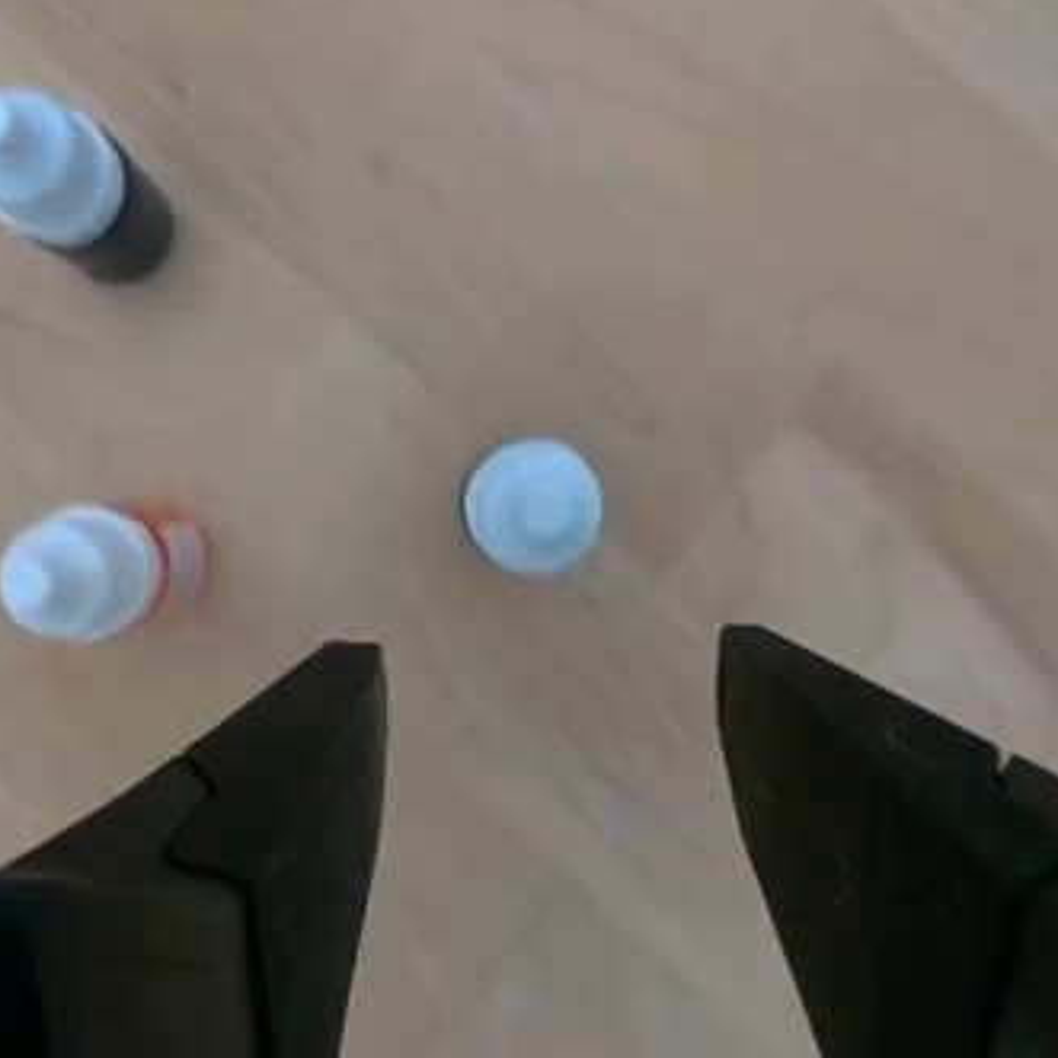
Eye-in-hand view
How far is the white-capped bottle at 532,487 from me, looking through this camera?
A: 3.2 inches
B: 4.8 inches
-> B
How wide must the gripper open to fit around the white-capped bottle at 532,487?
A: 0.7 inches
B: 1.3 inches
-> A
